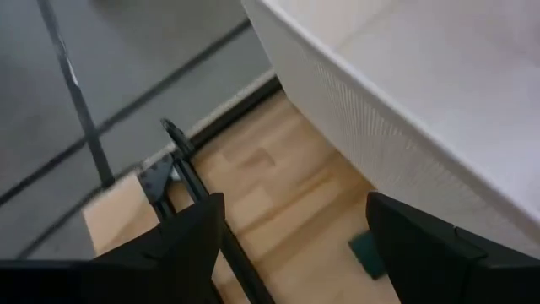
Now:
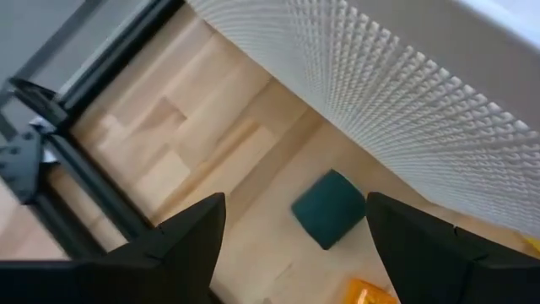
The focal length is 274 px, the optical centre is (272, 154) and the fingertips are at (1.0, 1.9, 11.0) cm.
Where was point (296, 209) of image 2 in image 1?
[352, 245]
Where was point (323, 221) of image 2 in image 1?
[371, 258]
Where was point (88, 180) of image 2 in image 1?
[198, 196]
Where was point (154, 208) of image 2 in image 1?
[239, 227]
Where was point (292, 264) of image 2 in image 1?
[343, 290]
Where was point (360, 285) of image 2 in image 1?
out of view
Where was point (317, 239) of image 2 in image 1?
[369, 271]
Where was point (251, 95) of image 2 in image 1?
[322, 159]
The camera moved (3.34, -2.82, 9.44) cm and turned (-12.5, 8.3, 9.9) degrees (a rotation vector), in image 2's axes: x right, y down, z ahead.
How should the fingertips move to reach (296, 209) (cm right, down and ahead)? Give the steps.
Same point in image 1: (352, 245)
Lens distortion: small
With the camera's turn undone = (352, 245) rotated by (12.5, -8.3, -9.9) degrees = (316, 170)
Shift in y = 170 − 209 = -39 px
Pixels from centre = 170 − 154 = 16 px
Depth = (focal length × move down − pixels from centre × move ahead) / shift = (274 × (-2.82) − 16 × 9.44) / (-39) = (-772.68 − 151.04) / (-39) = -923.72 / (-39) = 23.7 cm
Right of the camera = (x − centre x) × depth / focal length = (296 − 272) × 23.7 / 274 = 2.1 cm
Down from the camera = (y − centre y) × depth / focal length = (209 − 154) × 23.7 / 274 = 4.8 cm
Offset = (right, down, depth) − fingertips = (2.1, 4.8, 23.7) − (1.0, 1.9, 11.0) = (1.1, 2.9, 12.7) cm
Would closing now pinch that exact spot? no
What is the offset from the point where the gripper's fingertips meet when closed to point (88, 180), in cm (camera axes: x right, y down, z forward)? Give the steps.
Same point in image 1: (198, 196)
Lens distortion: small
With the camera's turn undone = (198, 196) rotated by (12.5, -8.3, -9.9) degrees = (158, 153)
Shift in x = 158 − 88 = 70 px
Pixels from centre = 158 − 272 = -114 px
Depth = (focal length × move right − pixels from centre × move ahead) / shift = (274 × 3.34 − (-114) × 9.44) / 70 = (915.16 − (-1076.16)) / 70 = 1991.32 / 70 = 28.4 cm
Right of the camera ≈ -19.4 cm
Down from the camera ≈ 2.7 cm
Offset = (right, down, depth) − fingertips = (-19.4, 2.7, 28.4) − (1.0, 1.9, 11.0) = (-20.4, 0.8, 17.4) cm
Would closing now pinch that exact spot? no
